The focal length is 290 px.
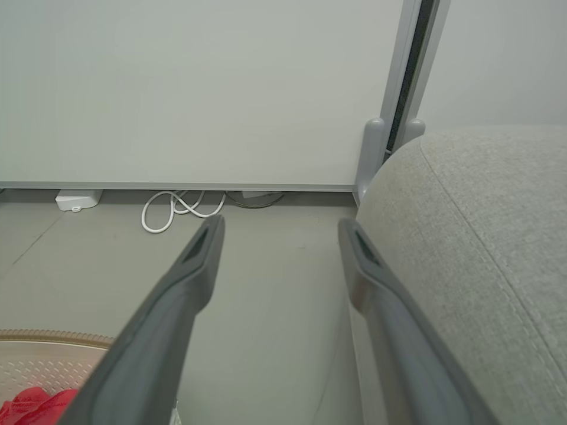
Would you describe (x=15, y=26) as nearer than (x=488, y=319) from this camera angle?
No

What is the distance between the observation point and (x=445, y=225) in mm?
203

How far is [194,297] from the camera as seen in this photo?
0.079 meters

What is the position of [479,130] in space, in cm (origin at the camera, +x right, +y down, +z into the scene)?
(19.9, -8.3, 28.7)

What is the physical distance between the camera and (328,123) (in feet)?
1.913

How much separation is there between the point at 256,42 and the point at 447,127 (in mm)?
411

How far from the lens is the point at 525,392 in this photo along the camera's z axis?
0.394 feet

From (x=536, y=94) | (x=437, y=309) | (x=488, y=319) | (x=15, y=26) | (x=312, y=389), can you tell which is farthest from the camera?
(x=536, y=94)

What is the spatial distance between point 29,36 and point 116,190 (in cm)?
39.5

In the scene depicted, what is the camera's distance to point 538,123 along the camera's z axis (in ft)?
1.858

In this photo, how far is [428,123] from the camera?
580mm

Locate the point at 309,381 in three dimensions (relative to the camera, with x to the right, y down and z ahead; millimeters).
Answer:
(38, 251, 425)

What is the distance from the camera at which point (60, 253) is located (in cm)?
60.7

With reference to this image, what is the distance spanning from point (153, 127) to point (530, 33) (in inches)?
28.15

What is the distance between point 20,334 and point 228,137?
17.83 inches

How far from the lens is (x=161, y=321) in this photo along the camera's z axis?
6.7cm

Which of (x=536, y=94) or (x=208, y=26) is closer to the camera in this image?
(x=208, y=26)

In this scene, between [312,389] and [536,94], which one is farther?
[536,94]

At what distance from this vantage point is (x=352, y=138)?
1.979ft

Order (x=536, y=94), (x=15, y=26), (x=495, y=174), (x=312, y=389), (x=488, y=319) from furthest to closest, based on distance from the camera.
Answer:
1. (x=536, y=94)
2. (x=15, y=26)
3. (x=312, y=389)
4. (x=495, y=174)
5. (x=488, y=319)

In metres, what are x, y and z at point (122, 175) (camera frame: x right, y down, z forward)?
(-0.376, -0.088, 0.667)

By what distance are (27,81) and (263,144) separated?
1.545 feet

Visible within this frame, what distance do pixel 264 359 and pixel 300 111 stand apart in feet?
1.478
